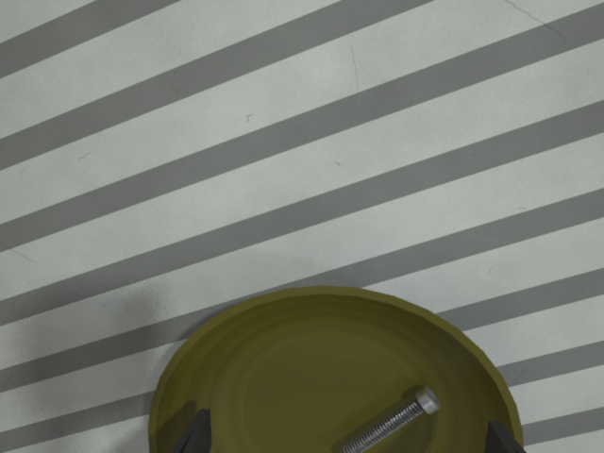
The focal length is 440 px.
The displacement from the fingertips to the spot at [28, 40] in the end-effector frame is 11.3 centimetres to the left, 12.5 centimetres up and 4.1 centimetres forward.
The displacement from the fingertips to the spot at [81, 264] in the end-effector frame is 10.5 centimetres to the left, 4.2 centimetres up and 4.1 centimetres forward.
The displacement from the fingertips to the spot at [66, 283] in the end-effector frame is 11.3 centimetres to the left, 3.3 centimetres up and 4.1 centimetres forward.
